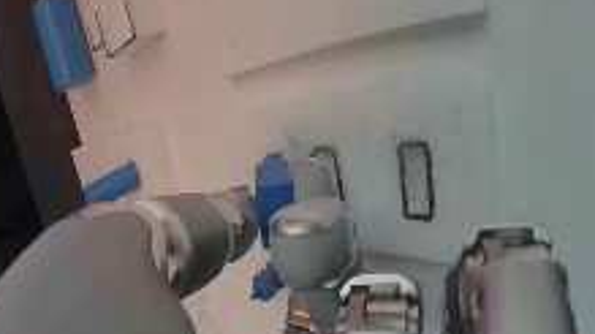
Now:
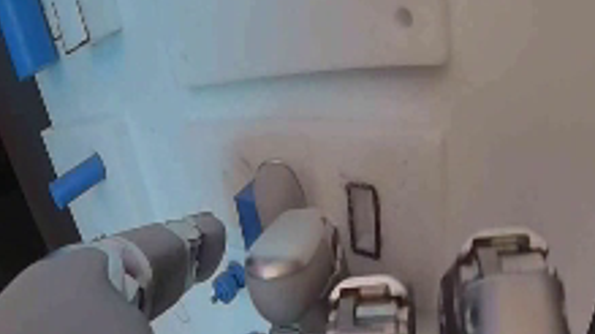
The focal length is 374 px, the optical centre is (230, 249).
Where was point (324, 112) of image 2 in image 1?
[373, 81]
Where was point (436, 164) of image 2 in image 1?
[483, 109]
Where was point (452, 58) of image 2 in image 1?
[490, 8]
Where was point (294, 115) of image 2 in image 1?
[343, 88]
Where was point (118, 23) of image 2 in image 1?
[162, 26]
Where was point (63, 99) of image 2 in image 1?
[97, 114]
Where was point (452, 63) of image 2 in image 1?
[491, 14]
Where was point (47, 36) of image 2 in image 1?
[85, 49]
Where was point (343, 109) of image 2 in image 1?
[391, 75]
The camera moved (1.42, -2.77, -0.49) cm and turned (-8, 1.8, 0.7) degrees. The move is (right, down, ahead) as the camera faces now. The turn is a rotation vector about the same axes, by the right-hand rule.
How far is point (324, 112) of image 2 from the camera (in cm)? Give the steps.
Match in image 1: (373, 81)
Lens distortion: too large to triangulate
Depth: about 11.9 cm
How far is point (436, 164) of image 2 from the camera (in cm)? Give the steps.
Match in image 1: (483, 109)
Lens distortion: too large to triangulate
Depth: about 9.4 cm
